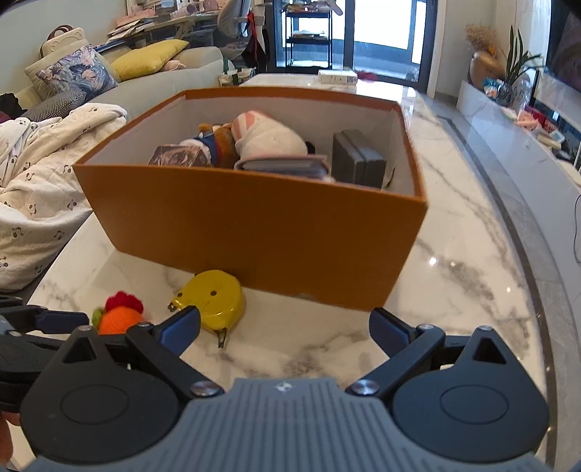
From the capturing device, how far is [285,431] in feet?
0.145

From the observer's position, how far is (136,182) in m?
0.180

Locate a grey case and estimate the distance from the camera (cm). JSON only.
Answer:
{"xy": [358, 158], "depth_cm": 24.5}

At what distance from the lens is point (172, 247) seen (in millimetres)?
224

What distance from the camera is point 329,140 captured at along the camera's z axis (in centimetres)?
31.1

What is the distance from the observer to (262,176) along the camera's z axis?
152 millimetres

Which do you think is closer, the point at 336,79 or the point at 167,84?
the point at 336,79

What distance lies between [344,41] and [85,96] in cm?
249.4

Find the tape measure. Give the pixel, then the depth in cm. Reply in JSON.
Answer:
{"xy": [214, 298], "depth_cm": 20.0}

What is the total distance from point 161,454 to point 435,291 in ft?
0.846

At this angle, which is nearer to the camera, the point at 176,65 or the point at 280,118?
the point at 280,118

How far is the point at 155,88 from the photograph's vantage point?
910 millimetres

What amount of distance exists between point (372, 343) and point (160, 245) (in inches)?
7.95

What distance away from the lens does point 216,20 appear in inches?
52.39

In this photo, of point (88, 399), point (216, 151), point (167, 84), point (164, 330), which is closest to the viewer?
point (88, 399)

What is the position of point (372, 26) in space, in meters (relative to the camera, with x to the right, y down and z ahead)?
(0.818, -2.309, 2.051)

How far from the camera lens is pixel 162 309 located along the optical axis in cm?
21.2

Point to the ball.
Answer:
(118, 316)

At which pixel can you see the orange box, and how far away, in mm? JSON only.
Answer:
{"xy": [254, 232], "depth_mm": 186}

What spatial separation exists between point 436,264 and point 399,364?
22.5cm

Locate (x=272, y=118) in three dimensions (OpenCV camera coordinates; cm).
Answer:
(-2.8, -15.7, 30.5)
